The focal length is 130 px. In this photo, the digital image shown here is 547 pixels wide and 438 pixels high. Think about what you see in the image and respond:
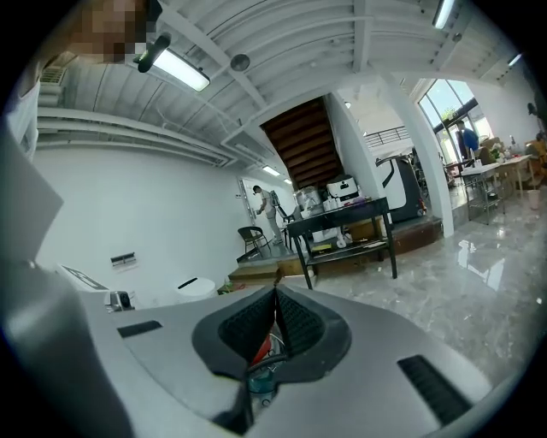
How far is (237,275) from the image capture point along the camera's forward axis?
7.013ft

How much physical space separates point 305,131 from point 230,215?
2.42 m

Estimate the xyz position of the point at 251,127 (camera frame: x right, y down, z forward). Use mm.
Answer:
(-430, -1671, 2018)

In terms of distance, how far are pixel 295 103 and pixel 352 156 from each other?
134.7 centimetres

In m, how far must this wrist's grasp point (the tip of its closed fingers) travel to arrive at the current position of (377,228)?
1.82

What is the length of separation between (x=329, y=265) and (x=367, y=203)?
1051 millimetres

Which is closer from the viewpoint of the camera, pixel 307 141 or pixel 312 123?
pixel 312 123

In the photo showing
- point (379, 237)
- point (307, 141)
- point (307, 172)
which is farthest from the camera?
point (307, 172)

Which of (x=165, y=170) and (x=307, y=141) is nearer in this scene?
(x=165, y=170)

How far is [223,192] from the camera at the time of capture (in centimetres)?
277.1

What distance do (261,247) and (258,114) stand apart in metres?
2.78

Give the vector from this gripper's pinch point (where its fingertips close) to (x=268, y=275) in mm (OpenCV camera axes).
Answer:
(-97, 775, 1775)

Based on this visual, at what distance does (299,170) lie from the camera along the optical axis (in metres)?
3.17

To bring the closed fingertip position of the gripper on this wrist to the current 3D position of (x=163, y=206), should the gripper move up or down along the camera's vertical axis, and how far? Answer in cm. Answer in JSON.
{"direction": "up", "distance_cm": 25.7}

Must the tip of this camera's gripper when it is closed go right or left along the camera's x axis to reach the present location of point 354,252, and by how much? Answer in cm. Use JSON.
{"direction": "right", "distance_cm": 83.9}

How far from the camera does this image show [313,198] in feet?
8.61

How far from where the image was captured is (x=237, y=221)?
2928 millimetres

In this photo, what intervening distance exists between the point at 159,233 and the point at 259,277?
1597 mm

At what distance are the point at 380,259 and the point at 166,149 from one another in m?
3.54

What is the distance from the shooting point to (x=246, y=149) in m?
2.53

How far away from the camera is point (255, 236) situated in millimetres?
2694

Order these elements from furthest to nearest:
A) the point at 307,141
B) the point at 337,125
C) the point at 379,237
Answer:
1. the point at 307,141
2. the point at 337,125
3. the point at 379,237

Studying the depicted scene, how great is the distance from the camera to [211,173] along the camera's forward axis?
2.57 m

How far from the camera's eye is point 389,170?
1573 millimetres

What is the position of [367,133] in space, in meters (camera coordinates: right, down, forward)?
(5.122, -4.913, 5.518)

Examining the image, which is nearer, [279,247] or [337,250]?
[337,250]

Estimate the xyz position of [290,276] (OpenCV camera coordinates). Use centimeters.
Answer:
(23.0, 88.5, 194.0)
